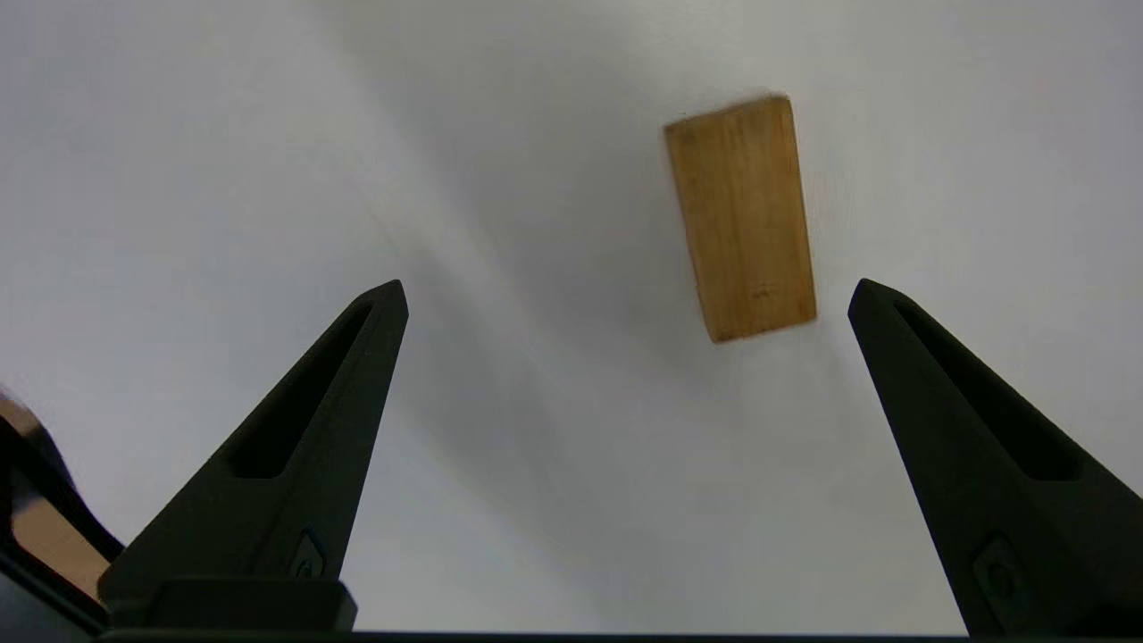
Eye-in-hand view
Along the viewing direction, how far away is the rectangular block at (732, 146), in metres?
The camera is 0.166 metres from the rectangular block at (732, 146).
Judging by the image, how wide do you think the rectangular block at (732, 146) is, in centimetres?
Close to 3.6 centimetres.
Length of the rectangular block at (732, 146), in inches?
Around 2.8 inches long.
